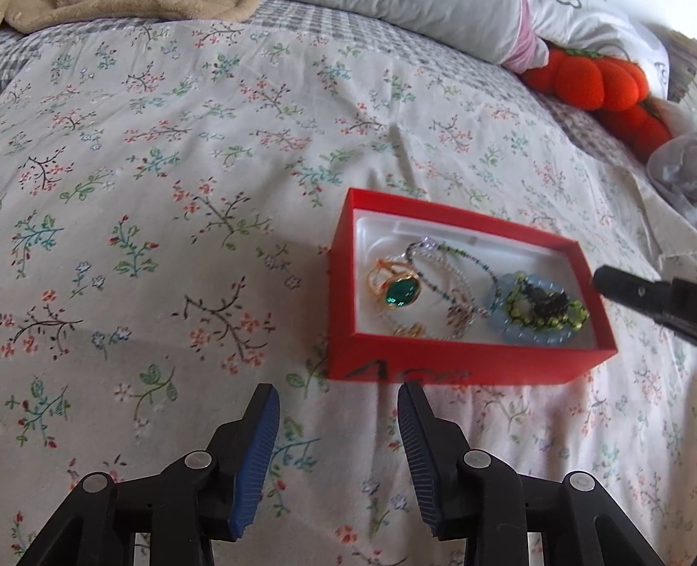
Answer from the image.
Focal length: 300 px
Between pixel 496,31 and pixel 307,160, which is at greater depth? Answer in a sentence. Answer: The more distant is pixel 496,31.
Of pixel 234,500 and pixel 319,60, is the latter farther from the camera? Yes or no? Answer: yes
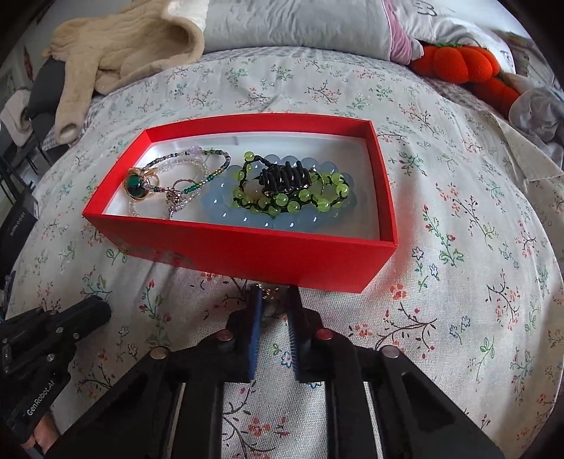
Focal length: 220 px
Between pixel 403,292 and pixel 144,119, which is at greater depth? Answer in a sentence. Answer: The more distant is pixel 144,119.
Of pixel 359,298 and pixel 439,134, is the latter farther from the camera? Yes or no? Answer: yes
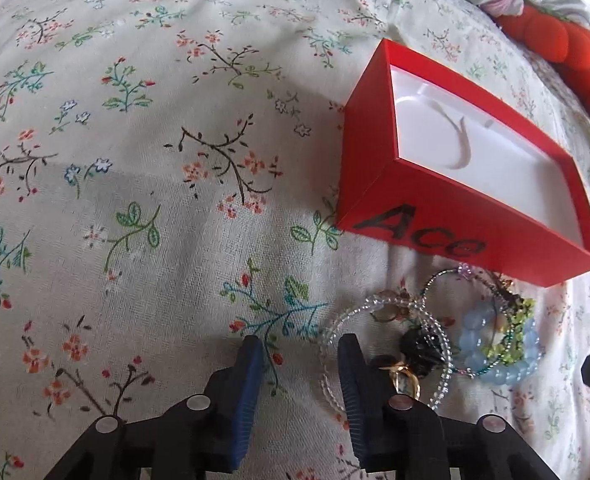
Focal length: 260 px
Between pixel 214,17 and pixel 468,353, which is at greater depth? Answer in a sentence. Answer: The more distant is pixel 214,17.
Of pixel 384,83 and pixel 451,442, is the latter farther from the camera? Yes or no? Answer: no
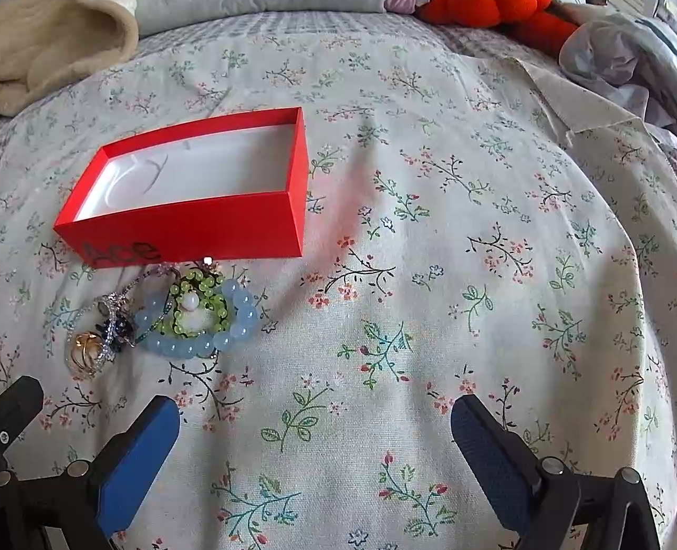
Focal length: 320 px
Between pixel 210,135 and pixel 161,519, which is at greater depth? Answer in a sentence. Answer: The more distant is pixel 210,135.
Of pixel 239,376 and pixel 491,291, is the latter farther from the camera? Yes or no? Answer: yes
